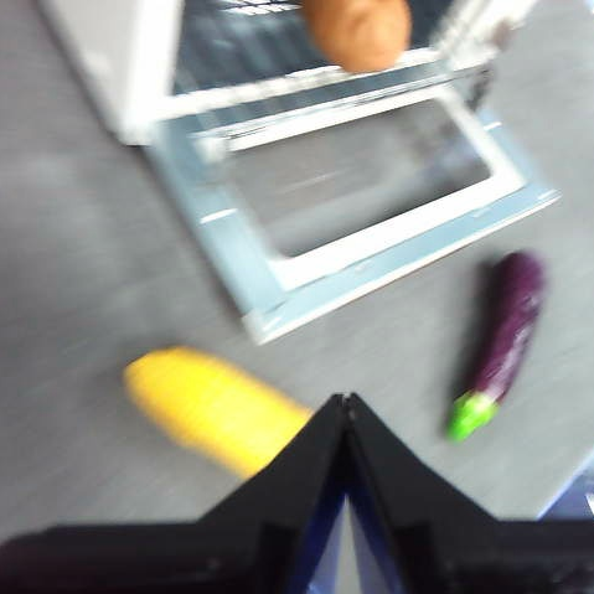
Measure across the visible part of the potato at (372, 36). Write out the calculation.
Actual size ~ 6.3 cm
Edge pixels: (313, 36), (409, 36)
Size in pixels = 409 - 313 = 96 px
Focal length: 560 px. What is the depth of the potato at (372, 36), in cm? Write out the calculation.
Depth = focal length * actual size / size in pixels = 560 * 6.3 / 96 = 36.8 cm
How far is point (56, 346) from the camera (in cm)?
32.1
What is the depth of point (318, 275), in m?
0.356
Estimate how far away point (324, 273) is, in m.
0.359
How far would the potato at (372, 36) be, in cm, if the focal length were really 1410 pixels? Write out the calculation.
Depth = focal length * actual size / size in pixels = 1410 * 6.3 / 96 = 92.5 cm
